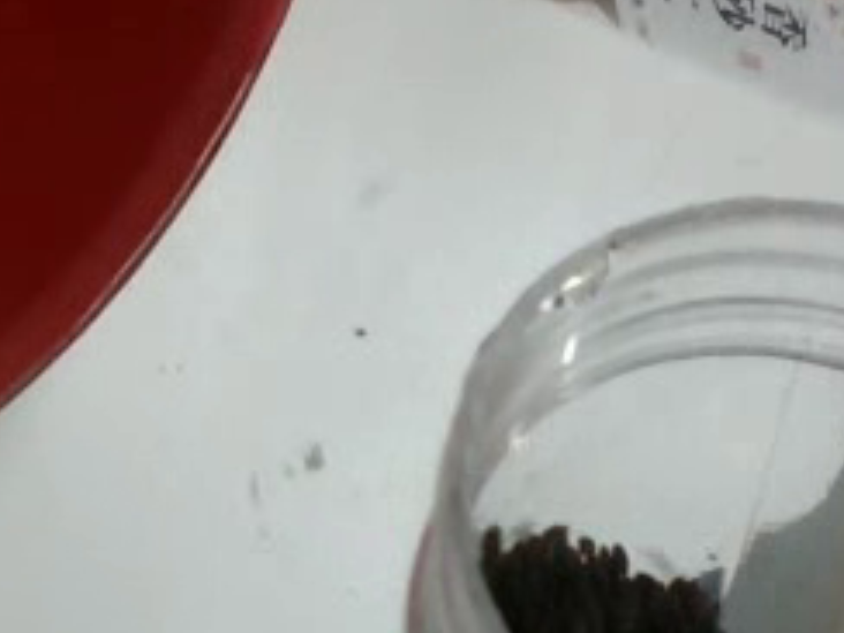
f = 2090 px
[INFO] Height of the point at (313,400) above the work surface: 0 millimeters
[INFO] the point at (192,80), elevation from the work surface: 59 millimeters
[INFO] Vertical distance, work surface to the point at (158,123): 57 millimeters
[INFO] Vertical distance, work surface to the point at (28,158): 47 millimeters
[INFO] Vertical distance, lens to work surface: 207 millimeters
